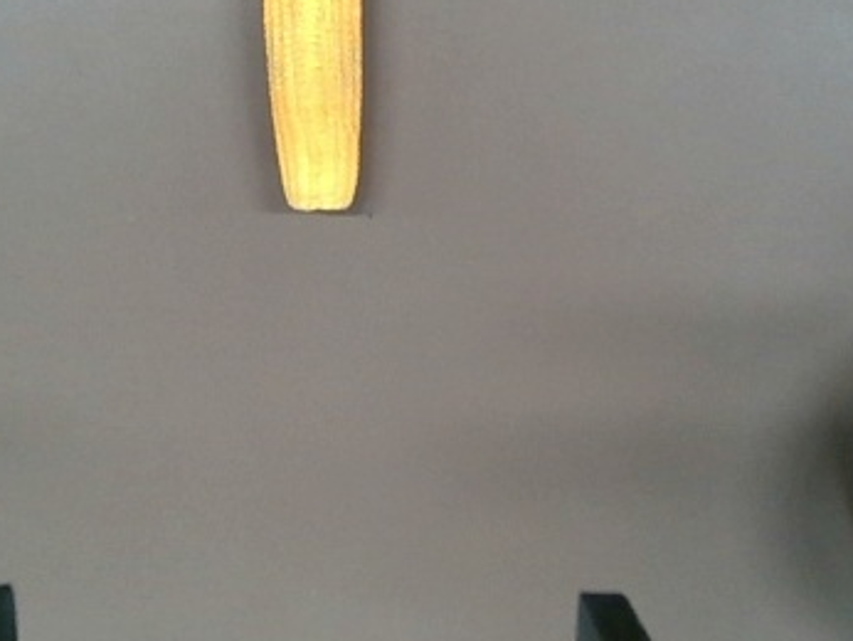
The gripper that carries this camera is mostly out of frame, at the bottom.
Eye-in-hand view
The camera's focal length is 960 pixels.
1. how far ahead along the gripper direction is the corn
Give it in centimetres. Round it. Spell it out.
thirty-four centimetres
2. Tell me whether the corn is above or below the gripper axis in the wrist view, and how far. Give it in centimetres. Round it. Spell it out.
up: thirteen centimetres
